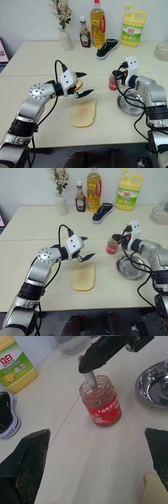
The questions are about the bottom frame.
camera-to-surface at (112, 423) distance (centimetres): 25.4
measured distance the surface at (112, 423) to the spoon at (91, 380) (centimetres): 8.8
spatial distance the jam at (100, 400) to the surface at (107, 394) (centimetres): 1.5
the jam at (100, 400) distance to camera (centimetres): 21.6
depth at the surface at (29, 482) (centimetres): 6.6
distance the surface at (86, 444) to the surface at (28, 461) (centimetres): 19.4
